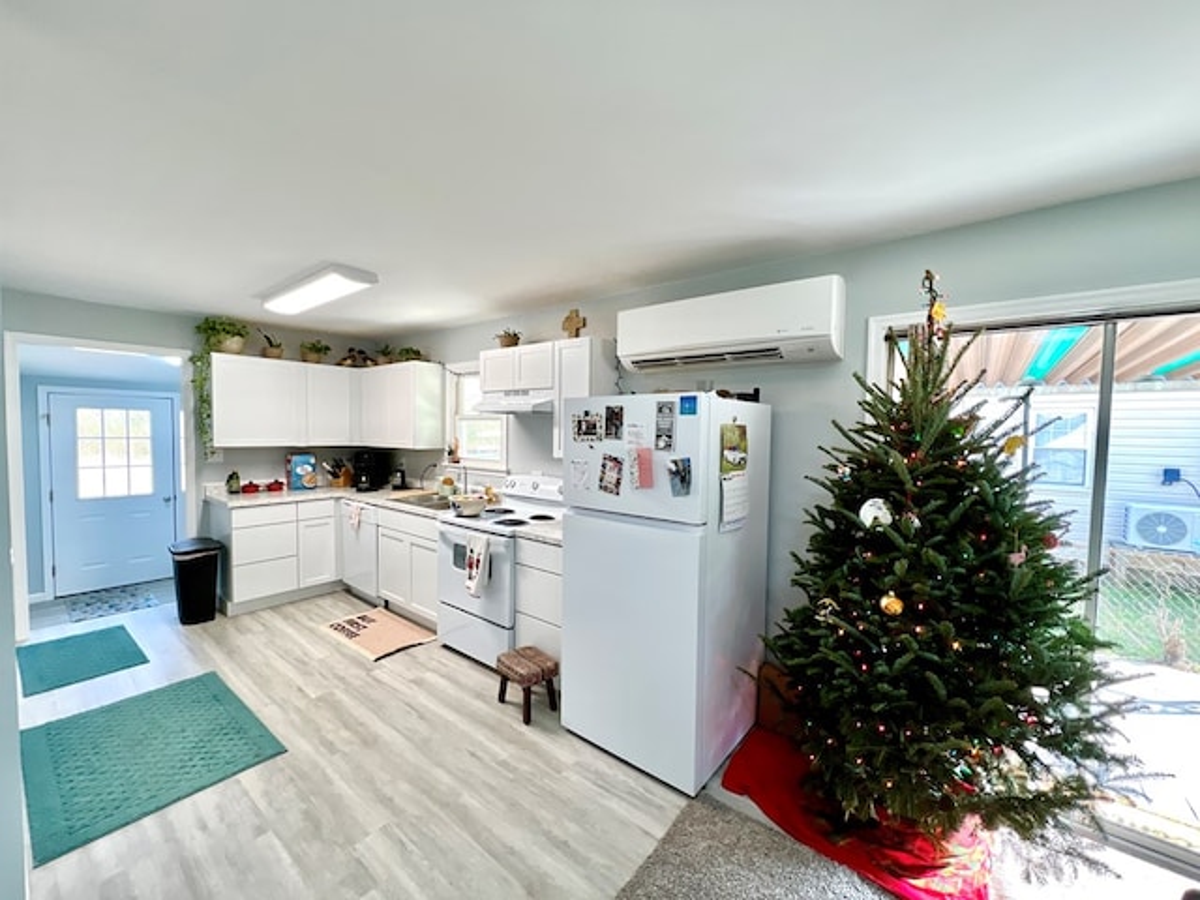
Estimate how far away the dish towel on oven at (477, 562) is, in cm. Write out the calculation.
Opposite edges: (479, 534), (476, 597)
Actual size ~ 39.0 cm
Size in the image = sqrt((479 - 476)**2 + (597 - 534)**2) = 63 px
Focal length ~ 510 px
Distance = focal length * actual size / size in the image = 510 * 39.0 / 63 = 315.7 cm
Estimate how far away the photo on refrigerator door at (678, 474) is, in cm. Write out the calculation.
Opposite edges: (678, 457), (681, 497)
Actual size ~ 16.7 cm
Size in the image = sqrt((681 - 678)**2 + (497 - 457)**2) = 40 px
Distance = focal length * actual size / size in the image = 510 * 16.7 / 40 = 212.9 cm
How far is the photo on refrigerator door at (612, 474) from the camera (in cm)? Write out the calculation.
Opposite edges: (614, 455), (608, 494)
Actual size ~ 18.3 cm
Size in the image = sqrt((614 - 608)**2 + (494 - 455)**2) = 39 px
Distance = focal length * actual size / size in the image = 510 * 18.3 / 39 = 239.3 cm
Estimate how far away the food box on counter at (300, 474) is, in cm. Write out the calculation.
Opposite edges: (302, 452), (302, 490)
Actual size ~ 35.4 cm
Size in the image = 490 - 452 = 38 px
Distance = focal length * actual size / size in the image = 510 * 35.4 / 38 = 475.1 cm
